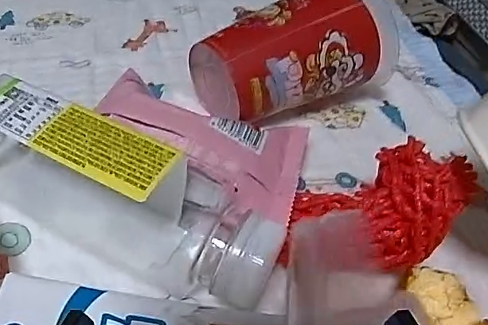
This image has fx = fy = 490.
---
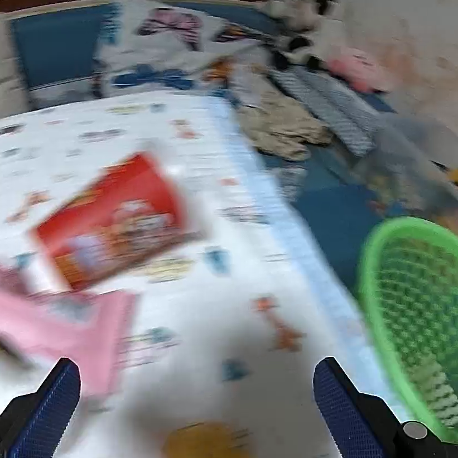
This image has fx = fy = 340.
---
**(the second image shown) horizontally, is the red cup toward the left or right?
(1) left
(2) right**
1

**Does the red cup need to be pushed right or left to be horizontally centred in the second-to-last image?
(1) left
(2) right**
1

